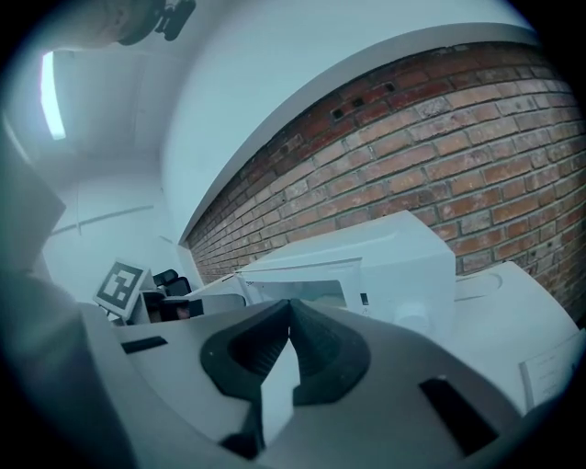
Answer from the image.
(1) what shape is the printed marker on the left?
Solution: It's square.
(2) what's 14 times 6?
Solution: 14 times 6 is 84.
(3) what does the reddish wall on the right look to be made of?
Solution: Bricks and mortar
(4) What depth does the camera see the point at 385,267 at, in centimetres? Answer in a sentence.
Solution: In this image, the depth of the point at 385,267 is roughly 12.6 cm.
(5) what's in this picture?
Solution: A wrist-camera view past dark-tipped gripper jaws toward a white boxy object, with a brick wall behind it and a black and white square marker off to the left.
